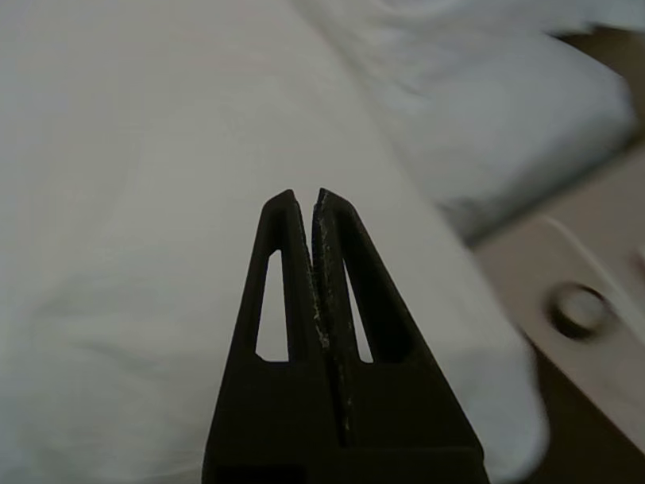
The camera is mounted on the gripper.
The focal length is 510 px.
The z-distance from the camera to the spot at column 457, row 15 is 647 mm.
For the spot at column 453, row 187 versus the spot at column 144, row 145, closer to the camera is the spot at column 144, row 145.
The straight-line distance between the spot at column 148, row 372 and the spot at column 453, row 187 is 395 mm.
The spot at column 457, row 15 and the spot at column 193, row 79 sit about 366 mm from each other.
